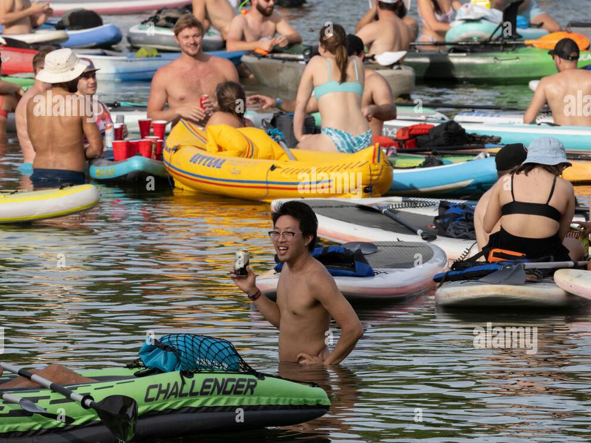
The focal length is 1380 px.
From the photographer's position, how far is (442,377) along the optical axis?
24.3 feet

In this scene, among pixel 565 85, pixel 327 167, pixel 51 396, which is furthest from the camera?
pixel 565 85

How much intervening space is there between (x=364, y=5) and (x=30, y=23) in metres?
8.21

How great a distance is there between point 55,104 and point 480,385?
5.44m

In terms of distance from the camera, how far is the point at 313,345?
23.8 feet

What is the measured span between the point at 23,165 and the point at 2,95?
8.35 ft

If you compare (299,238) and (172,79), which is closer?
(299,238)

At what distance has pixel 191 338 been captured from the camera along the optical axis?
21.4 feet

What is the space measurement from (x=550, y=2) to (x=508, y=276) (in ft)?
62.4

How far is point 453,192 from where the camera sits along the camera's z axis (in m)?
12.2

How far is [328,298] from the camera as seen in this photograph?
701cm

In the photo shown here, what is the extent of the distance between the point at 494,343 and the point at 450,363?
507 mm

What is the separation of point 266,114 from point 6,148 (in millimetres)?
2871

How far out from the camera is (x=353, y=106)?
39.7 feet

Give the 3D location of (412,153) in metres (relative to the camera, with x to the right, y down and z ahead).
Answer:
(1.13, -0.66, 13.25)

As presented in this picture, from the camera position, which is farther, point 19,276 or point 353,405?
point 19,276

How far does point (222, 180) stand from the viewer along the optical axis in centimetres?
1195

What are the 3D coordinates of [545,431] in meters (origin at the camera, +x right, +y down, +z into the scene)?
(1.17, 0.98, 6.44)

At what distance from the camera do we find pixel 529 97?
18.0 meters

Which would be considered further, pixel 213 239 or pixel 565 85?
pixel 565 85

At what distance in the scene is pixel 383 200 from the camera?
36.7ft

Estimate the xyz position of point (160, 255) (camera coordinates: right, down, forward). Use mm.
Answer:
(-1000, 257, 10303)

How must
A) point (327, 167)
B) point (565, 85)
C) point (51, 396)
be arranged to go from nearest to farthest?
point (51, 396) → point (327, 167) → point (565, 85)
